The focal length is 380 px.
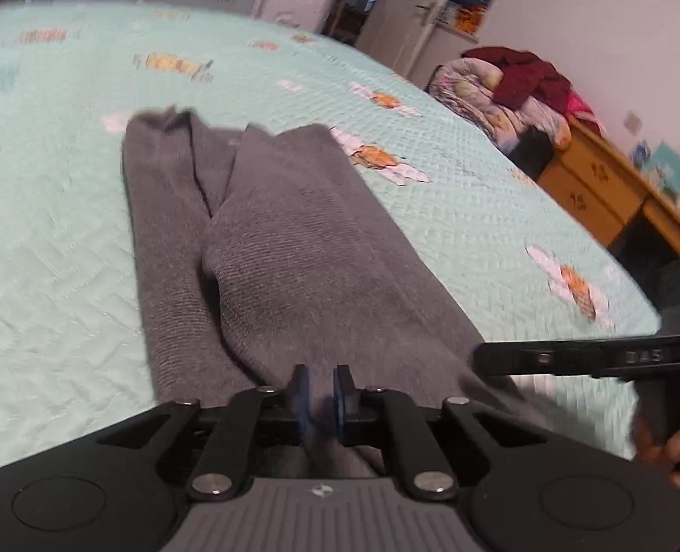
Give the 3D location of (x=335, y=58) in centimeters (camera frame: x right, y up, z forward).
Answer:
(-0.8, 63.3, 96.9)

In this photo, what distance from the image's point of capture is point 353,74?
2.810 feet

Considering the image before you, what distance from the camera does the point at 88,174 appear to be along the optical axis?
0.235 m

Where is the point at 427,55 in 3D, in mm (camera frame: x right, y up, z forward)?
(631, 1563, 2301)

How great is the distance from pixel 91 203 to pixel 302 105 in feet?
1.269

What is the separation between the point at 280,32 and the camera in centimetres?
103.5

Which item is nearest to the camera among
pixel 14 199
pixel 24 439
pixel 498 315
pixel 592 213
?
pixel 24 439

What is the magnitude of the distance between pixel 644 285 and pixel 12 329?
1.698 m

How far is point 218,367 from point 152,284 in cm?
6.1

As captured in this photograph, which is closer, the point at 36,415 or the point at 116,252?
the point at 36,415

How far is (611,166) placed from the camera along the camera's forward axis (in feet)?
3.555

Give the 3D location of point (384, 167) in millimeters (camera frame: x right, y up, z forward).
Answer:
(56, 136, 458)

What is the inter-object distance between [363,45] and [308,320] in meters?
3.272

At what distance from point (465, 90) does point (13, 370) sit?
1.709 m

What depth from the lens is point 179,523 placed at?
49mm

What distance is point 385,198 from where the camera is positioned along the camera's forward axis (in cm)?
38.8

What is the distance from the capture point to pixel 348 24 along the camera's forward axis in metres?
3.921

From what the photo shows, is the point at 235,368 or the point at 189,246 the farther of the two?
the point at 189,246

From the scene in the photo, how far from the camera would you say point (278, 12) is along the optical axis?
1.805 m

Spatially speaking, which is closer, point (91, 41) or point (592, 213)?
point (91, 41)

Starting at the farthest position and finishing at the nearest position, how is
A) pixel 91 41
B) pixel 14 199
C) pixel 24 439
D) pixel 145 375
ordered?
pixel 91 41, pixel 14 199, pixel 145 375, pixel 24 439

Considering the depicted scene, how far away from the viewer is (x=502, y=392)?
9.07 inches

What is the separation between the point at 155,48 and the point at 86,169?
1.472 ft
